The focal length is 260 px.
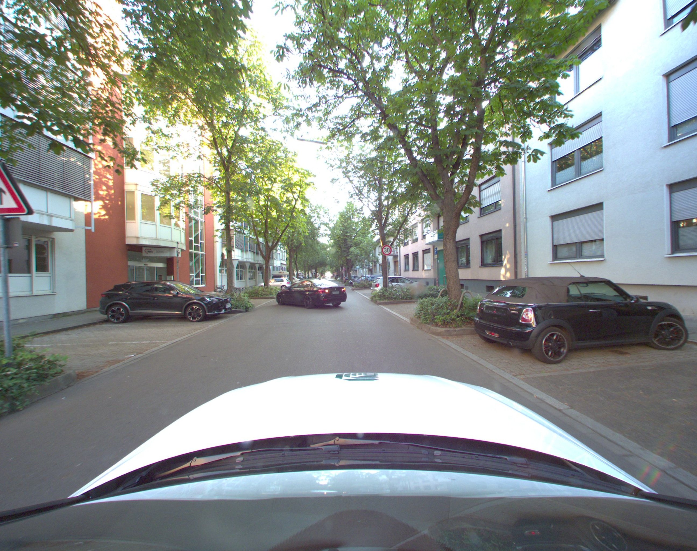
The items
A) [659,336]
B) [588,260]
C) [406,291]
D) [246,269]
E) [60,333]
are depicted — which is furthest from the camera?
[246,269]

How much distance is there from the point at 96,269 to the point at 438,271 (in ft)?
73.0

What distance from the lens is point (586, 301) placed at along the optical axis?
15.4 feet

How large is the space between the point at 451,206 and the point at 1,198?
8.46 m

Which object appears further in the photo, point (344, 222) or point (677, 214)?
point (344, 222)

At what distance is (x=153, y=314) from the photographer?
376 inches

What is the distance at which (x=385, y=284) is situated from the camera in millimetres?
15364

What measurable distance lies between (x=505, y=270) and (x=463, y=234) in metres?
4.78

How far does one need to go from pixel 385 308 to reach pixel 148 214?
1765 centimetres

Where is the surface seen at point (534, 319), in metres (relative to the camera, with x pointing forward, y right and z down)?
(4.43, 3.08, 0.77)

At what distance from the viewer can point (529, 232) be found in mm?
11963

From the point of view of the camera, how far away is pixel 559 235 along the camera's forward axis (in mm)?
10570

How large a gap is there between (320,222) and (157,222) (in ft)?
55.5

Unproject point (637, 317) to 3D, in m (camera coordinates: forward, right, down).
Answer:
(4.71, 5.12, 0.78)

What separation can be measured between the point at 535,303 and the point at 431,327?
274 cm

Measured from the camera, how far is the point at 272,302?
16495mm

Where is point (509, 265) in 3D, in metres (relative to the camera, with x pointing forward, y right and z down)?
(13.31, 7.99, -0.43)

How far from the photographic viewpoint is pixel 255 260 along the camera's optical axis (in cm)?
3347

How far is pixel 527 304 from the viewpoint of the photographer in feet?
15.0

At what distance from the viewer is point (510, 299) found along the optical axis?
493cm

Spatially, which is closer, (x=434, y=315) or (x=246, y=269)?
(x=434, y=315)

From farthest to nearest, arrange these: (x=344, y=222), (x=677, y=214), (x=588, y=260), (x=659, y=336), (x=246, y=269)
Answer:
(x=344, y=222), (x=246, y=269), (x=588, y=260), (x=677, y=214), (x=659, y=336)

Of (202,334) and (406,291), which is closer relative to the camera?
(202,334)
